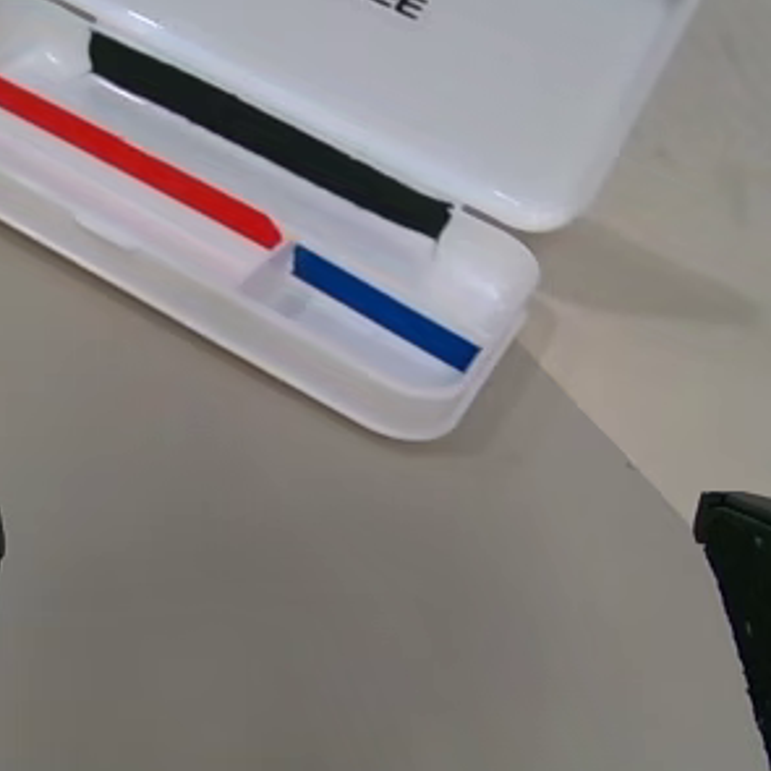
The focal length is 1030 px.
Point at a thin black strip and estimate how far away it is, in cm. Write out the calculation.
Pixel: (155, 82)
Edges: (89, 48), (445, 224)
Span in the image = √((445 − 89)² + (224 − 48)²) = 397 px
Actual span ≈ 13.6 cm
Distance = focal length × actual span / span in the image = 1030 × 13.6 / 397 = 35.3 cm
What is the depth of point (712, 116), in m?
0.46
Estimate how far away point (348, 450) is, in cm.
26.4
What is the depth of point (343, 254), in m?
0.32
